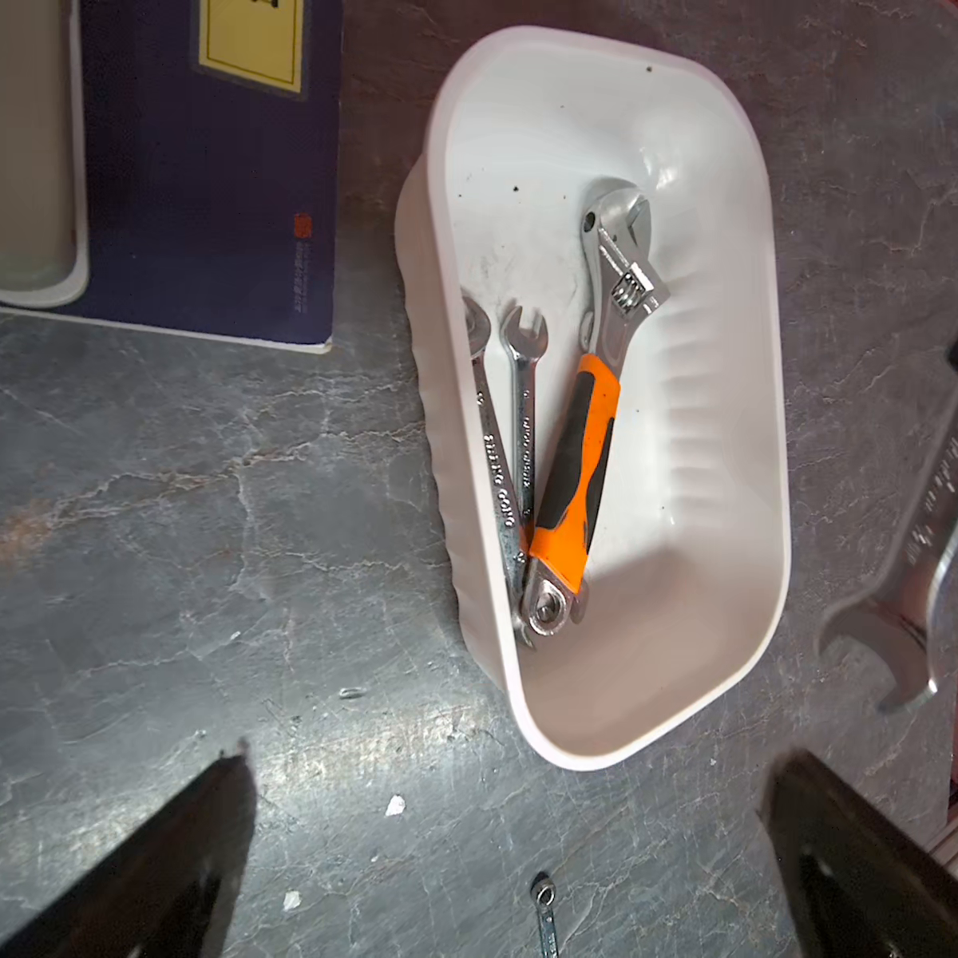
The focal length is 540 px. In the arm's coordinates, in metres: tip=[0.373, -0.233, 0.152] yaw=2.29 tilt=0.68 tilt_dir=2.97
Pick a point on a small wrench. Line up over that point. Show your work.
Small wrench: pixel (525, 341)
Spot straight below the gripper: (324, 591)
Gap right in the picture ≈ 0.091 m
Gap up in the picture ≈ 0.098 m
Picture right, in the arm's axes = (cos(yaw), sin(yaw)) = (cos(2.29), sin(2.29)) = (-0.659, 0.752)
Picture up, in the arm's axes = (-sin(yaw), cos(yaw)) = (-0.752, -0.659)
Move = gap right × picture right + gap up × picture up = 0.091 × (-0.659, 0.752) + 0.098 × (-0.752, -0.659) = (-0.134, 0.004) m
Target = tip + move = (0.373, -0.233) + (-0.134, 0.004) = (0.239, -0.229) m
Distance to move = √((-0.134)² + 0.004²) = 0.134 m
Lined up already (within 0.02 m)? 0.134 ≥ 0.02, so no
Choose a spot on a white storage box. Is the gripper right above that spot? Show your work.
White storage box: pixel (556, 111)
Spot straight below the gripper: (324, 591)
Gap right in the picture ≈ 0.085 m
Gap up in the picture ≈ 0.177 m
Picture right, in the arm's axes = (cos(yaw), sin(yaw)) = (cos(2.29), sin(2.29)) = (-0.659, 0.752)
Picture up, in the arm's axes = (-sin(yaw), cos(yaw)) = (-0.752, -0.659)
Move = gap right × picture right + gap up × picture up = 0.085 × (-0.659, 0.752) + 0.177 × (-0.752, -0.659) = (-0.189, -0.053) m
Target = tip + move = (0.373, -0.233) + (-0.189, -0.053) = (0.184, -0.286) m
Distance to move = √((-0.189)² + (-0.053)²) = 0.196 m
Lined up (within 0.02 m)? 0.196 ≥ 0.02, so no
